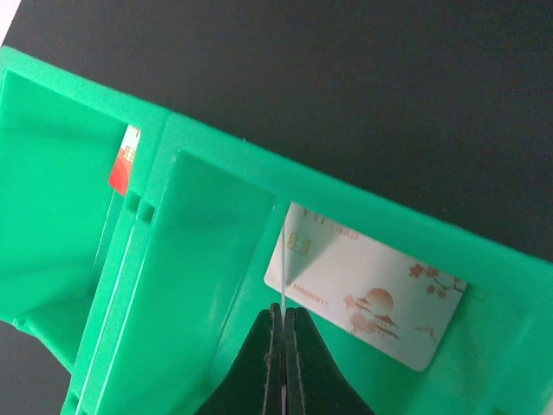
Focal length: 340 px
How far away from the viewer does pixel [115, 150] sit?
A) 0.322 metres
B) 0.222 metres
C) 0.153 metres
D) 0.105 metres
B
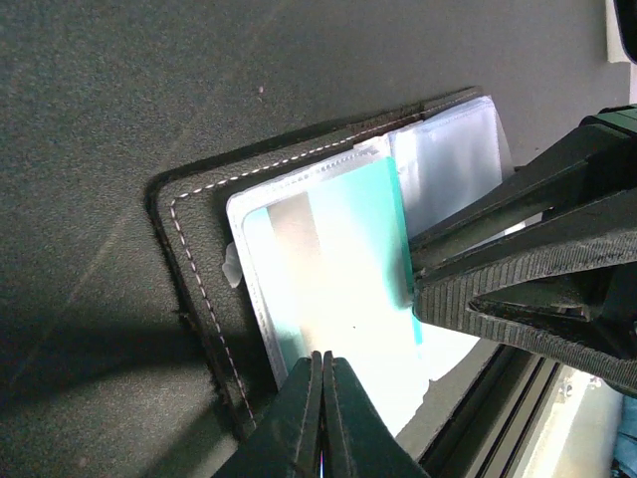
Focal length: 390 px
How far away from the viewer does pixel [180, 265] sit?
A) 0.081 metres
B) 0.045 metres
A
